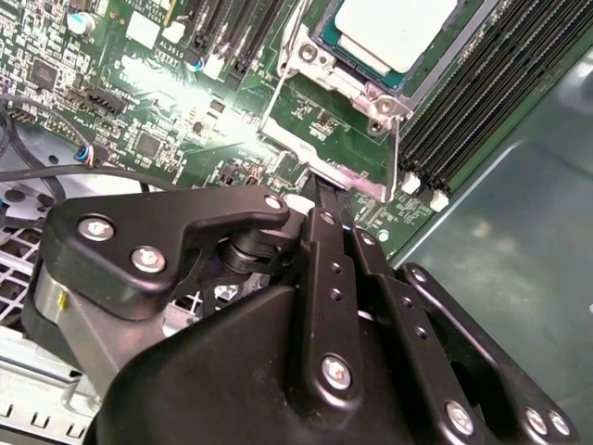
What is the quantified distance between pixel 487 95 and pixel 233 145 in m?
0.134

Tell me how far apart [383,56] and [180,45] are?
0.317ft

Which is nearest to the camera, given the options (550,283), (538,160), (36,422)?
(550,283)

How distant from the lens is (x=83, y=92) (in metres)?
0.187

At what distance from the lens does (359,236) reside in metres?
0.127

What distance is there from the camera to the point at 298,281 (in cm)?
9.8

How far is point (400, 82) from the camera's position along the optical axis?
179mm

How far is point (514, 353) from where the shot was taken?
139 mm

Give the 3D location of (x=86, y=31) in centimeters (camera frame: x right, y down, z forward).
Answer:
(-9.7, -8.8, 16.9)

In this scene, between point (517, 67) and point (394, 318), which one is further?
point (517, 67)

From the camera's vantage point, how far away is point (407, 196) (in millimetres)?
217

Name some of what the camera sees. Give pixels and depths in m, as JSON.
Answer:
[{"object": "cpu", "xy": [394, 32], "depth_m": 0.165}, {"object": "socket", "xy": [312, 52], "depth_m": 0.171}]

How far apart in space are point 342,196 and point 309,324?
0.090 m

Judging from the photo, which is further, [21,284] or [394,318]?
[21,284]

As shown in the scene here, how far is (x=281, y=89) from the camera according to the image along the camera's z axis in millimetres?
186

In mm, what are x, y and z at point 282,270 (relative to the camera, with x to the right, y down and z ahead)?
(-4, 16, 116)

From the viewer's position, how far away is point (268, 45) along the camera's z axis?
175 mm

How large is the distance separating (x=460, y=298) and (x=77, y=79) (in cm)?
21.7
